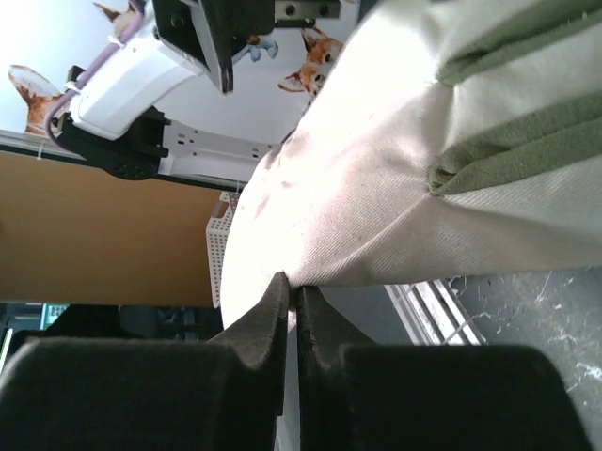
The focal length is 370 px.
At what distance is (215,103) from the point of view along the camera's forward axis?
81.4cm

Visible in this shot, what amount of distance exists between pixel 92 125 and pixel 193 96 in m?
0.423

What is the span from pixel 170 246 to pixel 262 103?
0.634m

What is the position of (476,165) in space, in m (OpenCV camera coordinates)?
(0.049, -0.018, 0.103)

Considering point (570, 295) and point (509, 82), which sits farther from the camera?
point (570, 295)

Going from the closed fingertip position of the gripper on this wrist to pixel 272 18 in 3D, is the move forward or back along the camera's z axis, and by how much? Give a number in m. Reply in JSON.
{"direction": "forward", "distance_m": 0.056}

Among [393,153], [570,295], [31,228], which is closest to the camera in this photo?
[393,153]

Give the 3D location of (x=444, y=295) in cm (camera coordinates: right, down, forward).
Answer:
(18.7, 8.6, 48.1)

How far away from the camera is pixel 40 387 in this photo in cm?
3.0

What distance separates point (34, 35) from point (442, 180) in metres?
0.783

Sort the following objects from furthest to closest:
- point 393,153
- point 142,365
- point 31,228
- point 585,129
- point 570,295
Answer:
point 31,228 > point 570,295 > point 393,153 > point 585,129 > point 142,365

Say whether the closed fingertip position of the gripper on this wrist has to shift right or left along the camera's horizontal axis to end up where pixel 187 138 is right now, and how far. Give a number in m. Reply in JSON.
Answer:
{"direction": "left", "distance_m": 0.152}

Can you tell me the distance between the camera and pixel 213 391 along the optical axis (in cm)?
3.1

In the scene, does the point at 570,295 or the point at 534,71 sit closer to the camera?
the point at 534,71

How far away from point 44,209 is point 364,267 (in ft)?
3.785

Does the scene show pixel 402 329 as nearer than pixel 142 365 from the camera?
No

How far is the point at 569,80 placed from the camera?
0.092 metres

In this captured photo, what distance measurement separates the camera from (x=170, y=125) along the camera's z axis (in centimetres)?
49.2

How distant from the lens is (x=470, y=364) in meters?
0.032

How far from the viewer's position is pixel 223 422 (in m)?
0.033

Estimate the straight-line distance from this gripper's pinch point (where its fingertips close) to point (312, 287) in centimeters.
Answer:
3.0

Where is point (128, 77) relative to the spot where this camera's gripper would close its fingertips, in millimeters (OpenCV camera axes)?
(-162, -164, 197)

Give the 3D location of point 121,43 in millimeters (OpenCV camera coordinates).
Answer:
(-167, -173, 340)

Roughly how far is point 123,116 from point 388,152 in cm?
36.8

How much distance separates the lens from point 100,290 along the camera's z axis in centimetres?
131.6

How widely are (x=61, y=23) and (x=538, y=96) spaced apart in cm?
77.3

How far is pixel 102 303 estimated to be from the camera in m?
1.370
